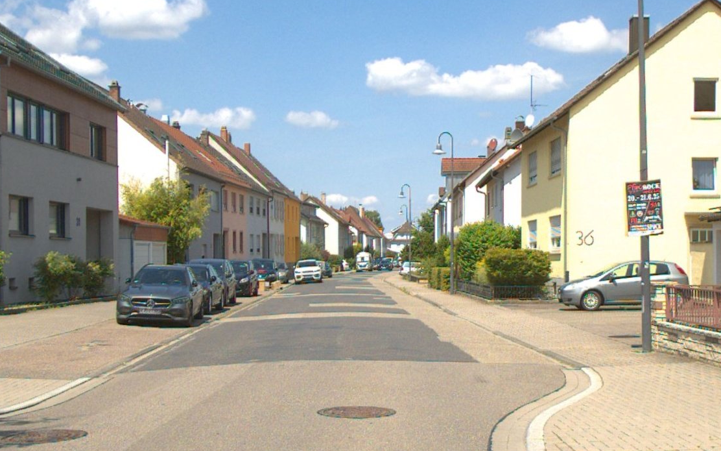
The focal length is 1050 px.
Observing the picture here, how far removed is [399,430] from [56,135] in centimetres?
3299

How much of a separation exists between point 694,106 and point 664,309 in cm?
2507

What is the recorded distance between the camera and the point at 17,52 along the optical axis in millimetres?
39669

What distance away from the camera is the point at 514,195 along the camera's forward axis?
5384 centimetres

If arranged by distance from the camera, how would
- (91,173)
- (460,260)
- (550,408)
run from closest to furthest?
(550,408) < (91,173) < (460,260)

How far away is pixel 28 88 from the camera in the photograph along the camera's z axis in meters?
36.9

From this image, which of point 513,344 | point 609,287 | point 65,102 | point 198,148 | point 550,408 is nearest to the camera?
point 550,408

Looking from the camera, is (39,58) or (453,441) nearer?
(453,441)

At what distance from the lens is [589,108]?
37.8m

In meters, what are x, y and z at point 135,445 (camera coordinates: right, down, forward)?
(-1.94, 1.81, 9.06)

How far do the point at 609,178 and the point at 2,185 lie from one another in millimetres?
20892

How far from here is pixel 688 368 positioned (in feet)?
47.5

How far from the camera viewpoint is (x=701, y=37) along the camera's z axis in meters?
37.9

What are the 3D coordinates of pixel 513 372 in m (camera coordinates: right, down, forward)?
(2.16, 1.96, 14.62)

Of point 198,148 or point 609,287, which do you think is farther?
point 198,148

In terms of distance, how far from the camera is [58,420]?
36.1 ft

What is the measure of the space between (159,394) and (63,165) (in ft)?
94.4

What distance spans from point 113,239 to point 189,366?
1224 inches

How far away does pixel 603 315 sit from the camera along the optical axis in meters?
28.9

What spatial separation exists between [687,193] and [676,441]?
100ft

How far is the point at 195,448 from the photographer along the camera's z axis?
874 cm

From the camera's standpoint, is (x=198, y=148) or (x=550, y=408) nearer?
(x=550, y=408)

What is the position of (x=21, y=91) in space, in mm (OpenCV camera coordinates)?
(-11575, -4339, 36215)
